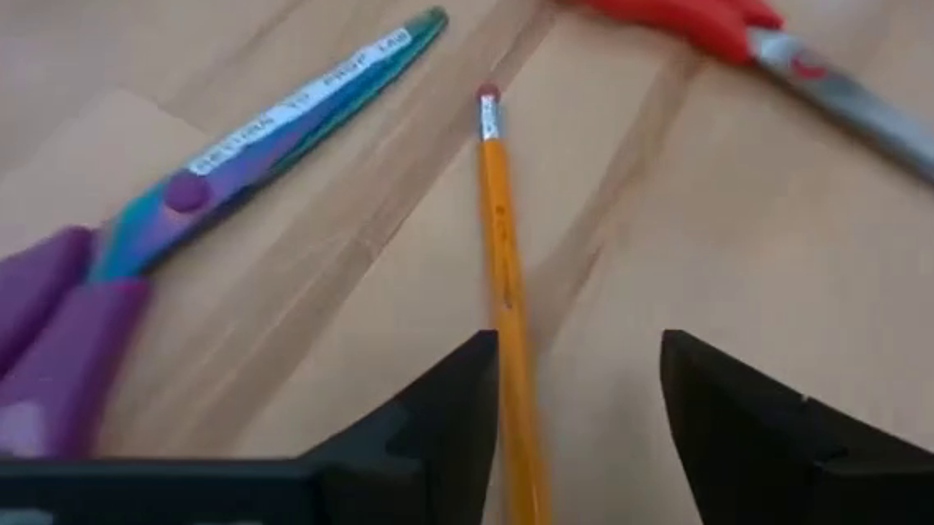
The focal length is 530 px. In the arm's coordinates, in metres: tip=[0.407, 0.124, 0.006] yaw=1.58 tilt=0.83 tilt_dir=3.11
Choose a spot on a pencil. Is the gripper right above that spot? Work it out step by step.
Pencil: pixel (519, 430)
Going straight down, the gripper lands at: (569, 367)
Error right in the picture ≈ -0.011 m
Error up in the picture ≈ -0.015 m
Picture right, in the arm's axes = (cos(yaw), sin(yaw)) = (cos(1.58), sin(1.58)) = (-0.009, 1.000)
Picture up, in the arm's axes = (-sin(yaw), cos(yaw)) = (-1.000, -0.009)
Move = error right × picture right + error up × picture up = -0.011 × (-0.009, 1.000) + (-0.015) × (-1.000, -0.009) = (0.015, -0.011) m
Goal = tip + move = (0.407, 0.124) + (0.015, -0.011) = (0.422, 0.113) m
Length of the move = √(0.015² + (-0.011)²) = 0.019 m
Lined up (within 0.02 m)? 0.019 < 0.02, so yes
